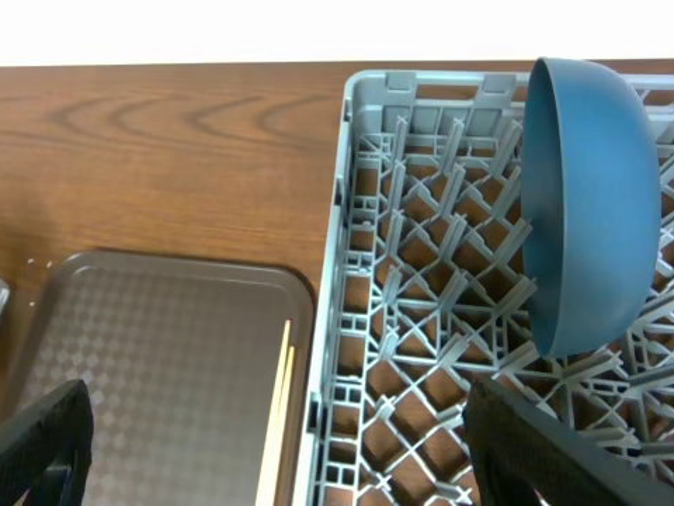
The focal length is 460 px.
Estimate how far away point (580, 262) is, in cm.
22.7
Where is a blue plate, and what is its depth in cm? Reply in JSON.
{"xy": [590, 182], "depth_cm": 22.2}
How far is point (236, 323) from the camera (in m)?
0.47
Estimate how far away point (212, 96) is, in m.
0.61
